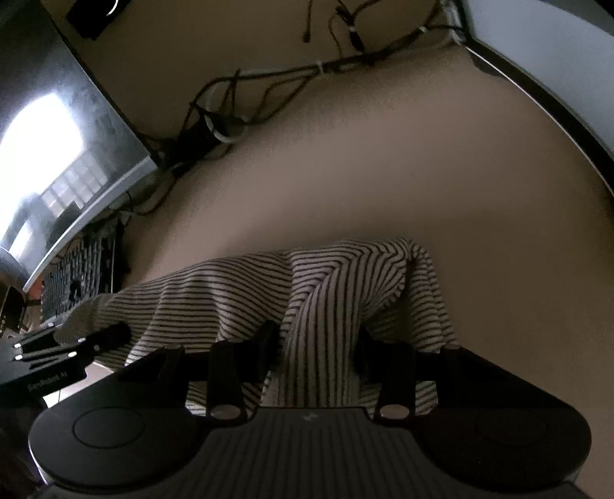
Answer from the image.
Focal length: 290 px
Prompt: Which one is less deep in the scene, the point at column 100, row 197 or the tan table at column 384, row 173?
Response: the tan table at column 384, row 173

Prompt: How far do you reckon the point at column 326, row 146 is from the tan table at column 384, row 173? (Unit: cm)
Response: 8.2 cm

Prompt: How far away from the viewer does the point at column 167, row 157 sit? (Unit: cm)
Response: 39.9 cm

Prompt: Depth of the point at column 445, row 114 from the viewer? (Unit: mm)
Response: 229 mm

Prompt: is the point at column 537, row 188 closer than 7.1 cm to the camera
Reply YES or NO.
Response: NO

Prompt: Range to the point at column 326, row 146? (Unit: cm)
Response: 27.9 cm

